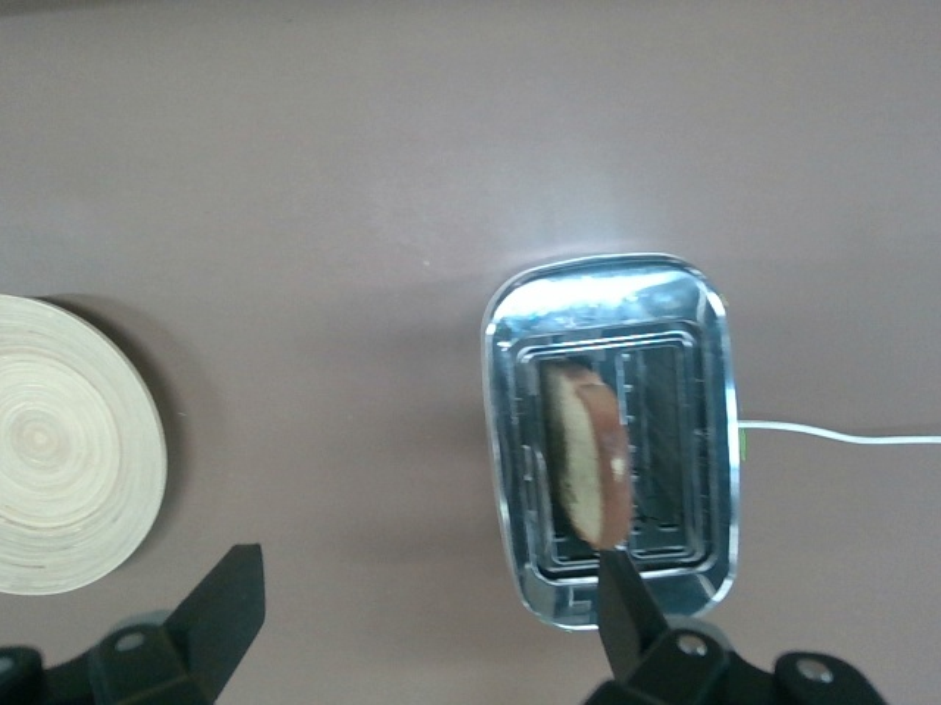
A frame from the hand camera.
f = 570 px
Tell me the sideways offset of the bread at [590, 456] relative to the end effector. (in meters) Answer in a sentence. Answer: The side offset from the fingertips to the bread at [590, 456] works out to 0.079m to the right.
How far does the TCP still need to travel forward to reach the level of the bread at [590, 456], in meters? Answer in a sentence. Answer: The fingertips would come level with the bread at [590, 456] after a forward move of 0.162m.
